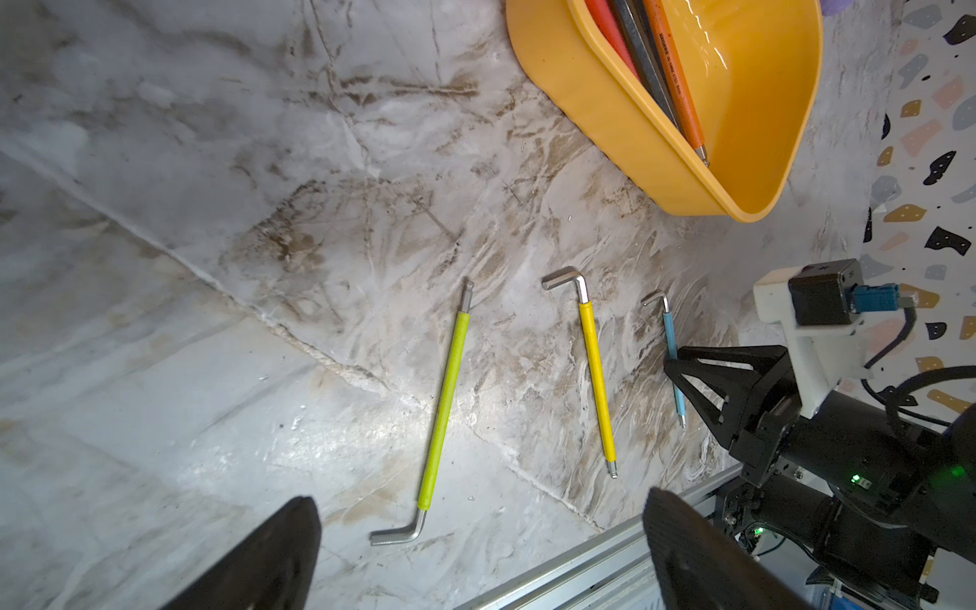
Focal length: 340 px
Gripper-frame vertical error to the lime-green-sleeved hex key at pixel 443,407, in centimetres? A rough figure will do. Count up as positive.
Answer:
-6
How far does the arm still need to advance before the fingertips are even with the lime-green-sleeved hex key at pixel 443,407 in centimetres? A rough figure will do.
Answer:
11
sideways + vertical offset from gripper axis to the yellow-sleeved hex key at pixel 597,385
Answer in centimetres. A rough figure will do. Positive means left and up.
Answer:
[-9, -8]
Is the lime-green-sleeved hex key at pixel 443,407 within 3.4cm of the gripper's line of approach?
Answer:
no
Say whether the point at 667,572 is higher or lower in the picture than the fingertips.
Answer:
lower
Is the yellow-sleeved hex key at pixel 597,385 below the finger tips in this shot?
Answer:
no
